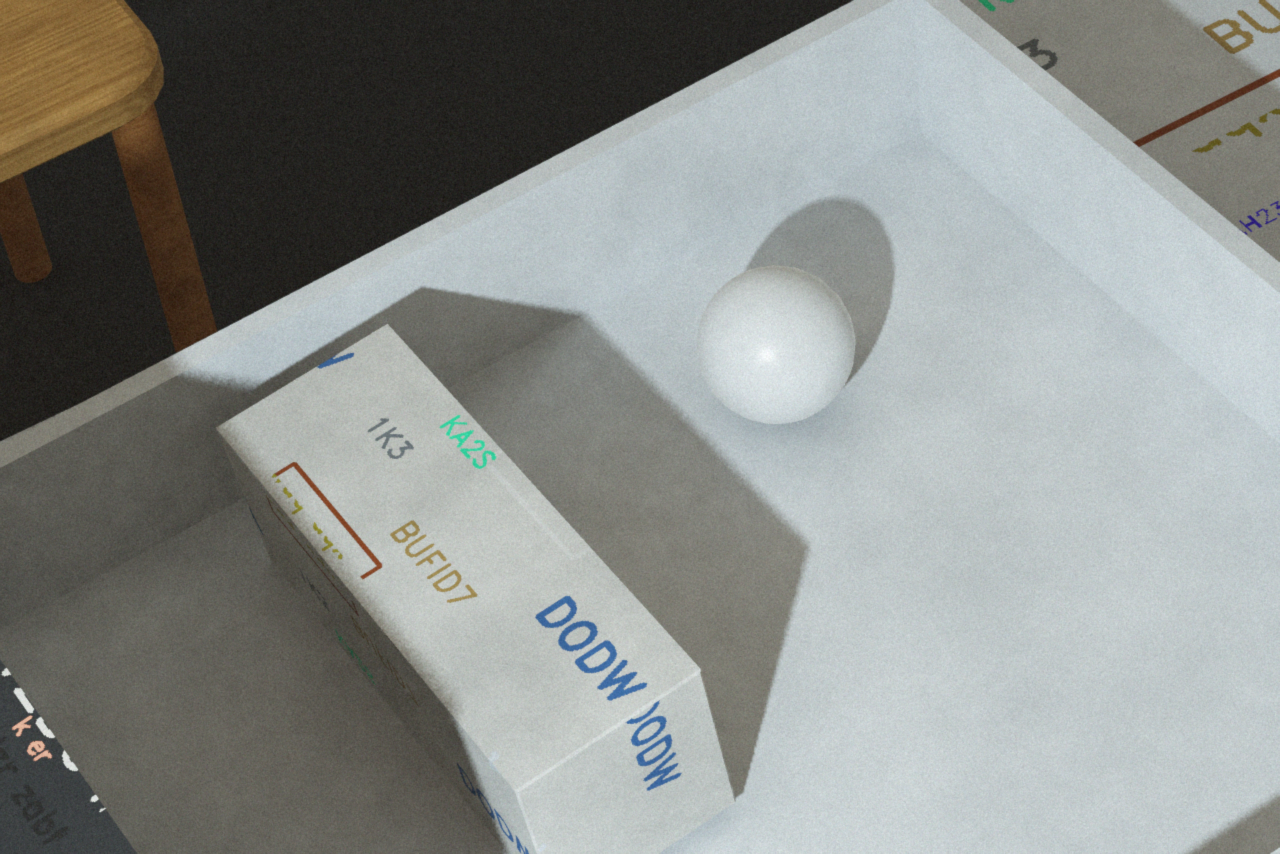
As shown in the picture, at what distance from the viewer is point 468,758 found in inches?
42.07

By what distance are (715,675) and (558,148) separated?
4.595ft

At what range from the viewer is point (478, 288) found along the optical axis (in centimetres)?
122.8

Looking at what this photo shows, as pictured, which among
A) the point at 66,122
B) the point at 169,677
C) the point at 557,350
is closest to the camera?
the point at 169,677

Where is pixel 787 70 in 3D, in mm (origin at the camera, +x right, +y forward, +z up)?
(55, 1253, 132)

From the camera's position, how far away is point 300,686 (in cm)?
116.1

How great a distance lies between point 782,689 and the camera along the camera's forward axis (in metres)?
1.138

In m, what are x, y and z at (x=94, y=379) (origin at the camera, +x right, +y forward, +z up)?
(-0.387, 2.397, 0.034)

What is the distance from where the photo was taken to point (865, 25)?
1.263 m

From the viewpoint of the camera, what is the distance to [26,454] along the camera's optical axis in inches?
45.24

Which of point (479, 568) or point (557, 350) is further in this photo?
point (557, 350)

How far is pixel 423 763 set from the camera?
1.132 meters

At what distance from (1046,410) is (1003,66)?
12.8 cm

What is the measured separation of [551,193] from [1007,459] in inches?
7.48

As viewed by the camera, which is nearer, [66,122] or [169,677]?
[169,677]

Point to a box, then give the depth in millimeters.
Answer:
(478, 610), 1076 millimeters

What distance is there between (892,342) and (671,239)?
95 mm

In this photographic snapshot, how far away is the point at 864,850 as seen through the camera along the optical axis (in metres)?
1.090
